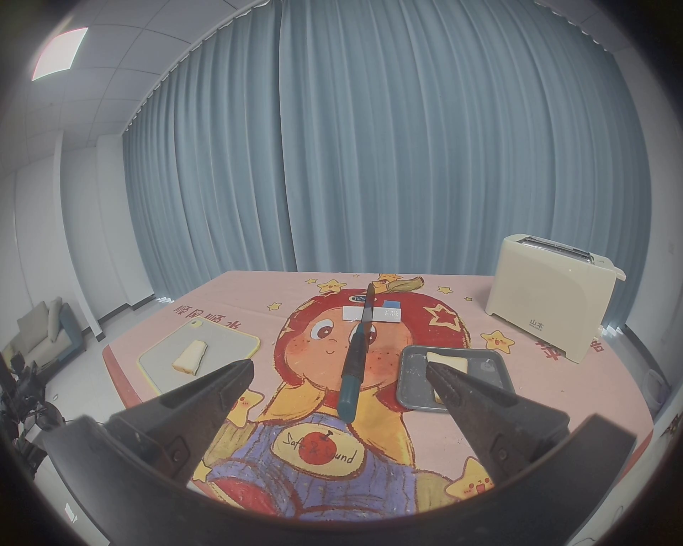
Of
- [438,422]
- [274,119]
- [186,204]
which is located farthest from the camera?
[186,204]

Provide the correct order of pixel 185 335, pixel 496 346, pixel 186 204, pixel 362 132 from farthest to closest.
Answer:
pixel 186 204 > pixel 362 132 > pixel 185 335 > pixel 496 346

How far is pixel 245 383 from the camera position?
0.272ft

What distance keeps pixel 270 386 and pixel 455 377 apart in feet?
0.829

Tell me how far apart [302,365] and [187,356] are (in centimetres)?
22.4

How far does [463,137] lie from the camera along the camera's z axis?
2.248 feet

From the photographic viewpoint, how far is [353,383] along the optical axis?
180 millimetres

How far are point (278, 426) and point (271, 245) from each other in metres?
1.201

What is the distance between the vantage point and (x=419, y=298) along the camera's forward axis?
42.1 centimetres

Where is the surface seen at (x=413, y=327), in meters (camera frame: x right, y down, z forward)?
(0.136, 0.103, 0.328)

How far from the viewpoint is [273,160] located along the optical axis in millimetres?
986

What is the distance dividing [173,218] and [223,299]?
5.987ft

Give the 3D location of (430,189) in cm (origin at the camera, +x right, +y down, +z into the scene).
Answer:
(45.9, -42.6, 84.1)

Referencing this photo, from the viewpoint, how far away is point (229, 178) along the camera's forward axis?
3.688 feet

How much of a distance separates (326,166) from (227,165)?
763 millimetres

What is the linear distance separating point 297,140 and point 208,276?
4.997 ft

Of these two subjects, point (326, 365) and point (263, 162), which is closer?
point (326, 365)

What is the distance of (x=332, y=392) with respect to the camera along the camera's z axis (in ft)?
0.727

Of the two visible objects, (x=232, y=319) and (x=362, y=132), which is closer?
(x=232, y=319)

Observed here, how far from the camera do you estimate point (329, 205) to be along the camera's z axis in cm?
103.5

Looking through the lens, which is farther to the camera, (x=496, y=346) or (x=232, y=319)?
(x=232, y=319)

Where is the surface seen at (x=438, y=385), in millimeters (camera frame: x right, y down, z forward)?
(51, 59, 81)

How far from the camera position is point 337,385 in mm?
233
